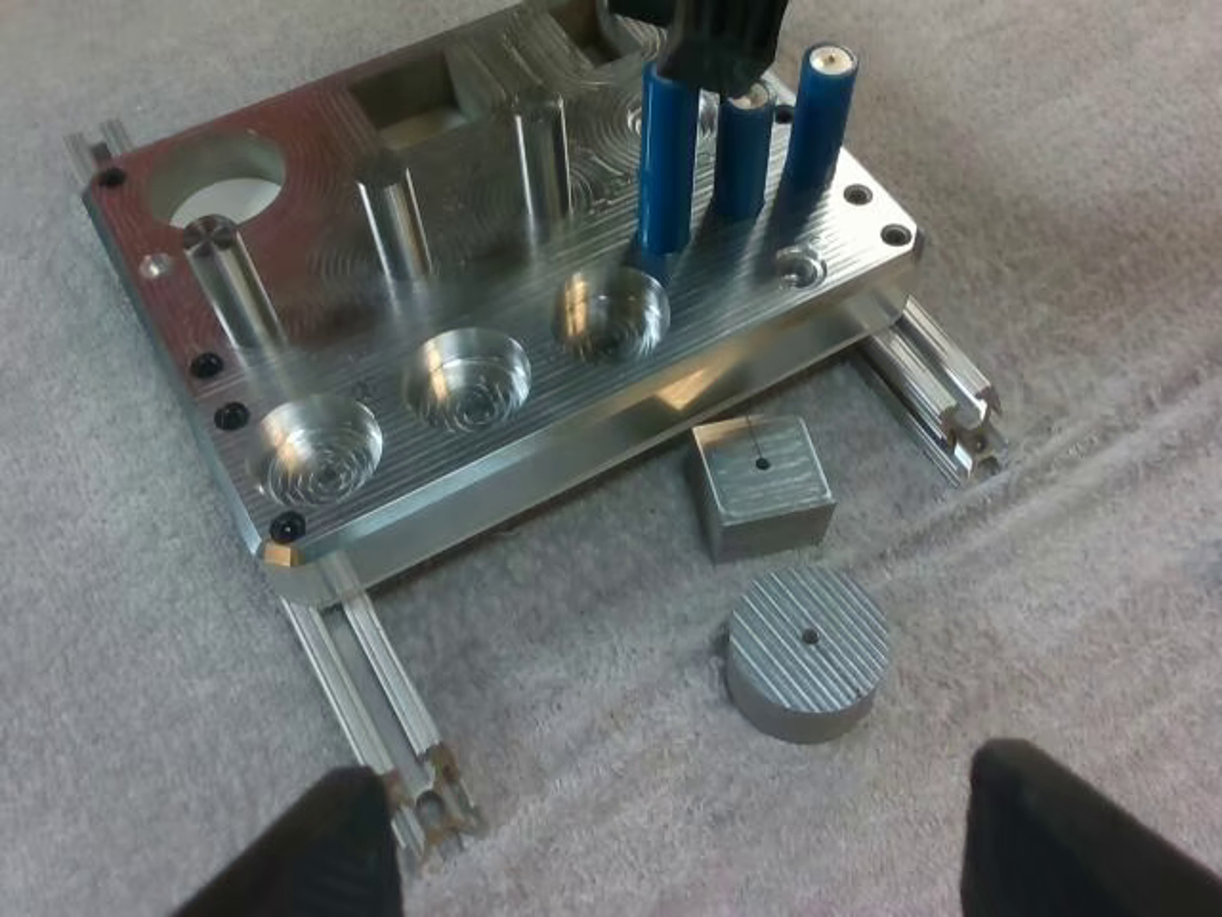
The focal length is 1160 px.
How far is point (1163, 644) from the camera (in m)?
0.385
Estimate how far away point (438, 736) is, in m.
0.347
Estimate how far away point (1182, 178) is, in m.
0.490
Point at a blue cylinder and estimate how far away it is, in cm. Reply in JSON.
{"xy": [669, 104], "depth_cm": 34.2}
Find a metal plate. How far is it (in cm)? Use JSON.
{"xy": [392, 469], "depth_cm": 35.6}
